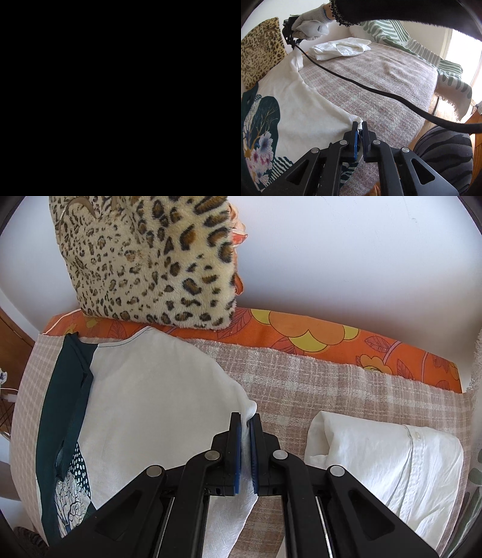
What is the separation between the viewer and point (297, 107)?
13.8 centimetres

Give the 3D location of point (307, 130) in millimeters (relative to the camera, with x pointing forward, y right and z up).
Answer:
(111, -73, -43)

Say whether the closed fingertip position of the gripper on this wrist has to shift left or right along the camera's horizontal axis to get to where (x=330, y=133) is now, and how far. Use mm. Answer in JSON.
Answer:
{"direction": "left", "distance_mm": 38}

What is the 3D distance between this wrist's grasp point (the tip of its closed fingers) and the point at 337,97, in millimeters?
65

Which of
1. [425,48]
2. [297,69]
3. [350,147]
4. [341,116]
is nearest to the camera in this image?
[350,147]

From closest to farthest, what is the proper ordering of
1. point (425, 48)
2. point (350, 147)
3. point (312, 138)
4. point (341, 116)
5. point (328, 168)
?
point (328, 168)
point (350, 147)
point (312, 138)
point (341, 116)
point (425, 48)

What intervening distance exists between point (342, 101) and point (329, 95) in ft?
0.11

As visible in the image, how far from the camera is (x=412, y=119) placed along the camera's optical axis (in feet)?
0.42

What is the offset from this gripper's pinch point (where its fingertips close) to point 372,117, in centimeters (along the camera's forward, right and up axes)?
(0.5, 1.9, 0.9)

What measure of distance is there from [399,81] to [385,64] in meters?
0.09

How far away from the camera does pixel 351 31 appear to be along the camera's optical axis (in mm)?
580

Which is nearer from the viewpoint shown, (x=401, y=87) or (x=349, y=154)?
(x=349, y=154)

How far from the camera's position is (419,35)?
0.79m

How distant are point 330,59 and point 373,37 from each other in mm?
420

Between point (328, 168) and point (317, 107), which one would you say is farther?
point (317, 107)

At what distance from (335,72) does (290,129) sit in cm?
17.5

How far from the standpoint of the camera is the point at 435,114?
1.885 feet

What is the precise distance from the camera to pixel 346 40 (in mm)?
398

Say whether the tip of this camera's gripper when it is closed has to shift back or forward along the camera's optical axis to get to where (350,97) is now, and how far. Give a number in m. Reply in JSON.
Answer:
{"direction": "forward", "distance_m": 0.033}

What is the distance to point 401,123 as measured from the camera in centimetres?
12.7

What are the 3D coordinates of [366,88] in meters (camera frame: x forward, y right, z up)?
(0.180, 0.014, 0.022)

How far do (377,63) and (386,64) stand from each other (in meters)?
0.03

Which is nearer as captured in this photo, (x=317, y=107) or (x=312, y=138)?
(x=312, y=138)

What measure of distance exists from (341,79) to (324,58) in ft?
0.45

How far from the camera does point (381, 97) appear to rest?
0.534ft

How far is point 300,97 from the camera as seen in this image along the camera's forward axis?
155 mm

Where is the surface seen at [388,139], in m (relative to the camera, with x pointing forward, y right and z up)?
(0.110, 0.038, -0.053)
